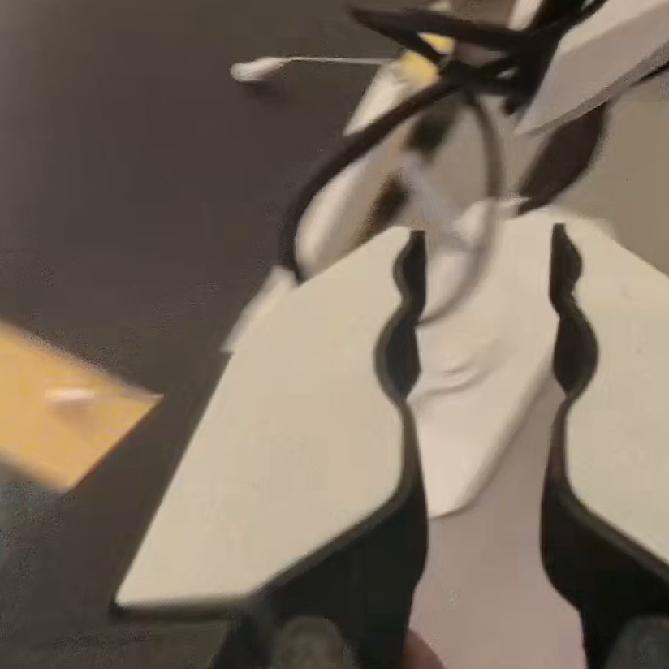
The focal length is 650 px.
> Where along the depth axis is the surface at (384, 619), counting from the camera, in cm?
It's 39.4 centimeters away.
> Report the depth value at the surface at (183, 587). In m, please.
Looks like 0.070 meters.
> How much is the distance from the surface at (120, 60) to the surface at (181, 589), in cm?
approx 40.8 centimeters
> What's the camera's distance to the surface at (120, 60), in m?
Roughly 0.417 meters from the viewpoint.
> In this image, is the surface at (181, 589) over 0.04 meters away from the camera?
yes
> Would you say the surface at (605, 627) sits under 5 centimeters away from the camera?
no
